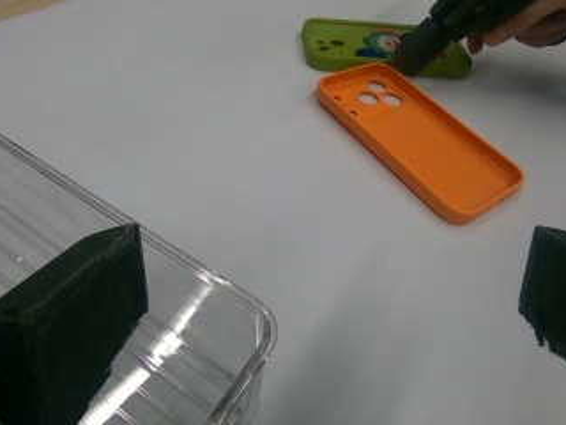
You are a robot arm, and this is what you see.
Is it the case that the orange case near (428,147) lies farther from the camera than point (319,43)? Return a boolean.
False
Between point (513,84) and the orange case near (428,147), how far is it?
Approx. 15 cm.
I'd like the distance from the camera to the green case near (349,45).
Approx. 34 cm.
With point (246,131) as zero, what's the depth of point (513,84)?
Approx. 8 cm.
